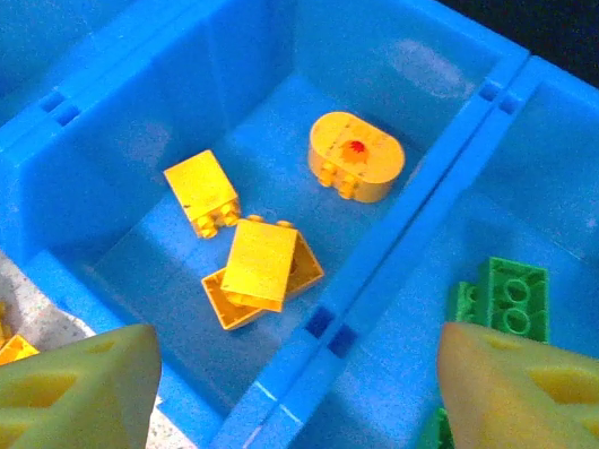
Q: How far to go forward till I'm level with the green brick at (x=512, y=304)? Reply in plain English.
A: The forward offset of the green brick at (x=512, y=304) from the gripper's fingertips along the tool axis is 114mm.
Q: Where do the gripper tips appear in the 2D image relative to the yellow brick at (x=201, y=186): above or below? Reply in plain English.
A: In the 2D image, the gripper tips are below the yellow brick at (x=201, y=186).
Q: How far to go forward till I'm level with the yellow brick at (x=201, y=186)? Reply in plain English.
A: The forward offset of the yellow brick at (x=201, y=186) from the gripper's fingertips along the tool axis is 172mm.
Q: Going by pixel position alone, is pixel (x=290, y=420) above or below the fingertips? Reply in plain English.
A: Pixel (x=290, y=420) appears below the fingertips in the picture.
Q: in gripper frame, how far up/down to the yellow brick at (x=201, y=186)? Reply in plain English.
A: In the gripper frame, the vertical correction needed to align with the yellow brick at (x=201, y=186) is 49mm down.
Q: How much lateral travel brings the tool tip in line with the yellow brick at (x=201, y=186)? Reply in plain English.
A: The side offset from the fingertips to the yellow brick at (x=201, y=186) works out to 57mm left.
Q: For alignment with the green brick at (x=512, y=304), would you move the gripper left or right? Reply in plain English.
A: The side of the gripper that the green brick at (x=512, y=304) is on is the right.
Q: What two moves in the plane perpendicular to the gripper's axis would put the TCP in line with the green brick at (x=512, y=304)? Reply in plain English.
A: Aligning the claw with the green brick at (x=512, y=304) in the gripper's own frame takes 116mm right and 90mm down.
